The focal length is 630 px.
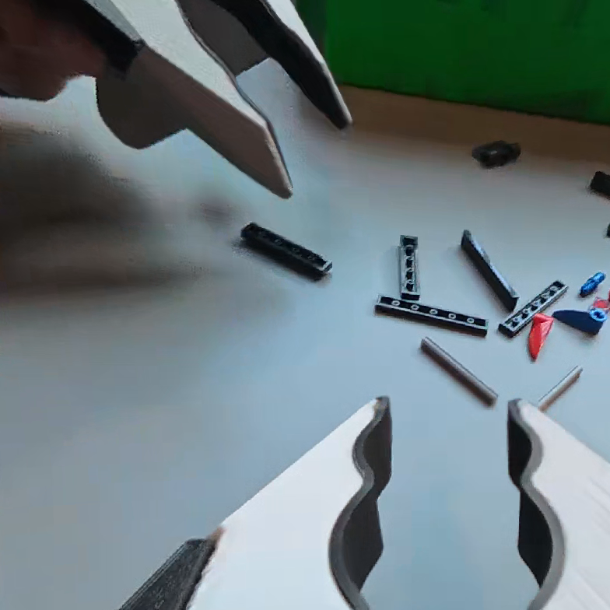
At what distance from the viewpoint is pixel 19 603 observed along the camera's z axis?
0.571 feet

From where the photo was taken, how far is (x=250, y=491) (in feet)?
0.66

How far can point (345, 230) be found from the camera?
0.31 metres

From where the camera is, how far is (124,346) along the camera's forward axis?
0.815 feet

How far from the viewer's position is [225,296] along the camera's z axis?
0.27 meters

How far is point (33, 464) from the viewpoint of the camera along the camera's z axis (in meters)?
0.21

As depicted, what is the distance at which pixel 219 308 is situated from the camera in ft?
0.87
